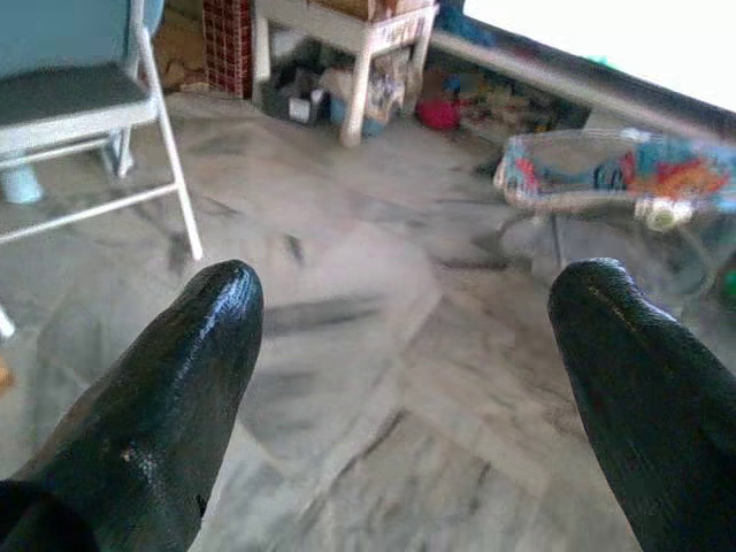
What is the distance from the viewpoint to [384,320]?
42.55 inches

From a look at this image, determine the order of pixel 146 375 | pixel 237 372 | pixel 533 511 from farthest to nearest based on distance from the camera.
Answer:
pixel 533 511, pixel 237 372, pixel 146 375

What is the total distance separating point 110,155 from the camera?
129.3 centimetres

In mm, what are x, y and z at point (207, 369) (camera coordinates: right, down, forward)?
(-25, 15, 72)

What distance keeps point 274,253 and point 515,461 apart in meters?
0.720

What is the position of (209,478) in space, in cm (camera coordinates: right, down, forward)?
(-2.6, 3.3, 7.6)

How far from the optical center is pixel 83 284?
3.346ft

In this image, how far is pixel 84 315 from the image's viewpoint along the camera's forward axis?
3.159ft

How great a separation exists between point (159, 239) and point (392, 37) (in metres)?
0.955

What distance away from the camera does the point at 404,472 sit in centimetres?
84.3

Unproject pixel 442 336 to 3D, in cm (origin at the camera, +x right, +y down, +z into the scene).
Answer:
(16.9, 14.8, 107.3)

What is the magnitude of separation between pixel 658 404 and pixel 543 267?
4.294 feet

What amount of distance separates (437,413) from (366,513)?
0.781 ft

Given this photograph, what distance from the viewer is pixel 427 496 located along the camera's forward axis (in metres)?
0.822

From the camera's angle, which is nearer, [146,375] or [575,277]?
[146,375]

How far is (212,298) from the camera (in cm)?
8.2

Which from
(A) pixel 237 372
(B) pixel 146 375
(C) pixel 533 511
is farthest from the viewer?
(C) pixel 533 511

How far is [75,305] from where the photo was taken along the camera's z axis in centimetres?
97.8

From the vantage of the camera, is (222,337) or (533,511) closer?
(222,337)

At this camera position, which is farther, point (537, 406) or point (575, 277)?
point (537, 406)

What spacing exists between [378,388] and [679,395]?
913mm

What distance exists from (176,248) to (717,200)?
1318 millimetres

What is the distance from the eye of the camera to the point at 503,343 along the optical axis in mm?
1089
